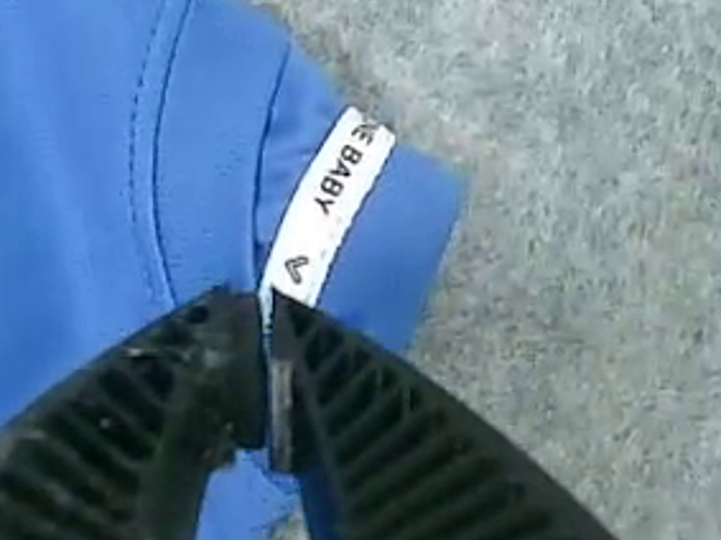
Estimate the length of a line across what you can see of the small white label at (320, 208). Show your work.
Actual span: about 1.1 cm
Endpoints: (295, 196), (351, 224)
Apparent span = sqrt((351 - 295)^2 + (224 - 196)^2) = 63 px
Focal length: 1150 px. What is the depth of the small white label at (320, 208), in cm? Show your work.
Depth = focal length * actual span / apparent span = 1150 * 1.1 / 63 = 20.1 cm
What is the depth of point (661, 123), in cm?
26.1
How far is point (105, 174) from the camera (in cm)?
19.8
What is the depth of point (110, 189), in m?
0.20
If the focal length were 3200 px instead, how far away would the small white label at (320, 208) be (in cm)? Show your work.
Depth = focal length * actual span / apparent span = 3200 * 1.1 / 63 = 55.9 cm
